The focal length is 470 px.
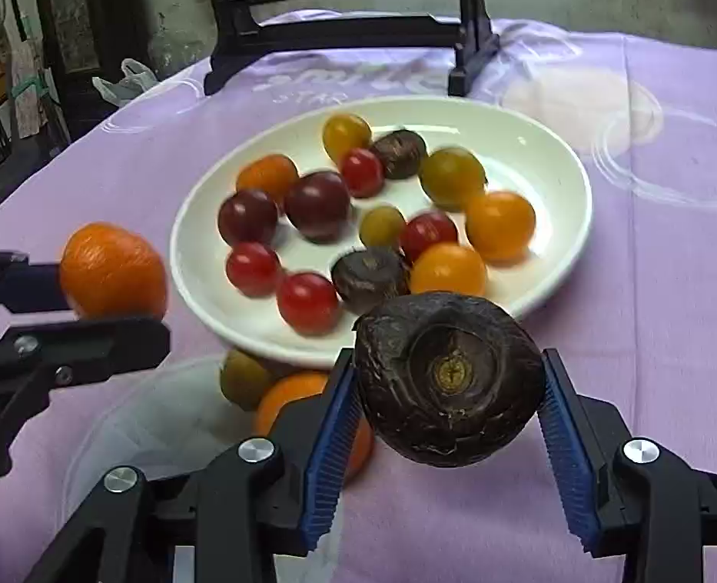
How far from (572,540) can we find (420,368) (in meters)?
0.11

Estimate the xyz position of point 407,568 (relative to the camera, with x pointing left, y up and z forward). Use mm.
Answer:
(-14, -107, 159)

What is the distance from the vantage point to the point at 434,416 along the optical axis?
0.10 metres

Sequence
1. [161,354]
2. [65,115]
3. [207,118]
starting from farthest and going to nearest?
[65,115]
[207,118]
[161,354]

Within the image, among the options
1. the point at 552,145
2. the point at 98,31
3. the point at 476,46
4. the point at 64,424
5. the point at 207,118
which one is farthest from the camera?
the point at 98,31

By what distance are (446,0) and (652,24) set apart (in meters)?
0.51

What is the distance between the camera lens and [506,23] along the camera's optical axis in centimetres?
53.7

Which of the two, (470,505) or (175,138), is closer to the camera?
(470,505)

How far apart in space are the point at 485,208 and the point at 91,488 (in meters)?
0.26

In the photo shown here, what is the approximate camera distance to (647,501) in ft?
0.20

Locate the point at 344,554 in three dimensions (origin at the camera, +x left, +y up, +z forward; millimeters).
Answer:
(10, -105, 169)

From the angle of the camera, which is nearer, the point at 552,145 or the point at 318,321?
the point at 318,321

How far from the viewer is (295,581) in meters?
0.16

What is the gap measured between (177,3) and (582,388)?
1.73 m

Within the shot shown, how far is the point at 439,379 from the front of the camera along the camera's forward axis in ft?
0.35

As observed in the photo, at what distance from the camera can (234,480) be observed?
76 millimetres

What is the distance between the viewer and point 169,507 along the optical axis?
77 millimetres

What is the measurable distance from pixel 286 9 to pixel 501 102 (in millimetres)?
1071

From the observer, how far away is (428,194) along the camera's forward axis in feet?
0.96

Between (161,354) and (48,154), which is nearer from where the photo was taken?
(161,354)

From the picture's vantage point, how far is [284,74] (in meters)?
0.55

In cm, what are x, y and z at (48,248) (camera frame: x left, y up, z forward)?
(29.3, 2.9, 37.3)

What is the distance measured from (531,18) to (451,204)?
0.93 metres
